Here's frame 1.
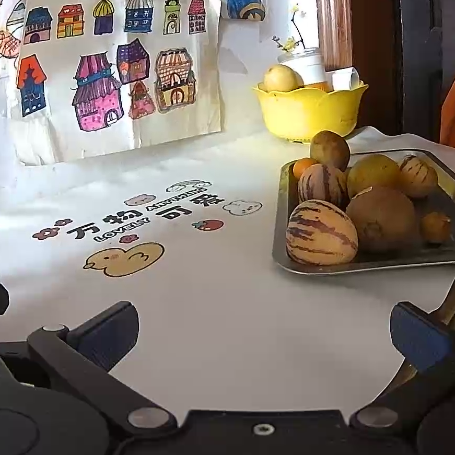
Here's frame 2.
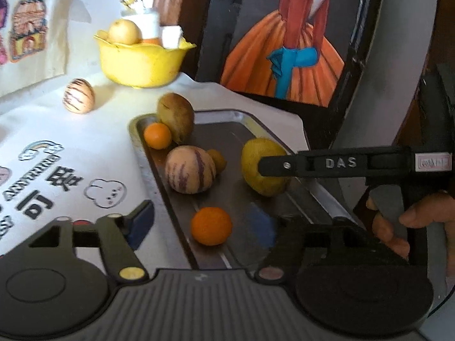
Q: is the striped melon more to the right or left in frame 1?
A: right
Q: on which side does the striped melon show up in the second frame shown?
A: left
